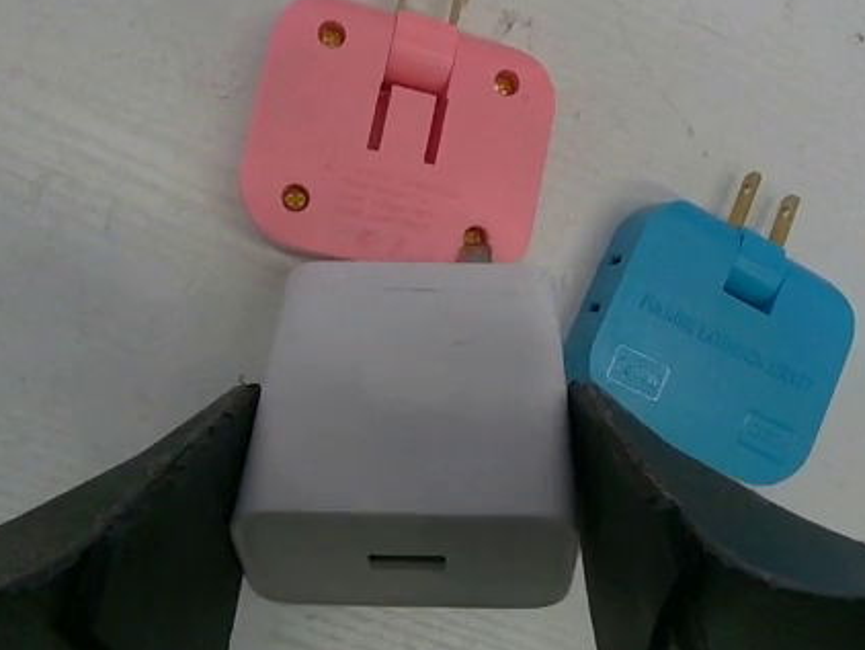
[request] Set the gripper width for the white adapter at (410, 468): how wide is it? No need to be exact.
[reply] Approximately 5 cm.
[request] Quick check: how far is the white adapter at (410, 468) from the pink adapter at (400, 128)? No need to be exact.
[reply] Straight line: 8 cm.
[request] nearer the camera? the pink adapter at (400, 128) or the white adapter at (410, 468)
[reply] the white adapter
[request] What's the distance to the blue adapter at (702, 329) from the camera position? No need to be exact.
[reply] About 19 cm.
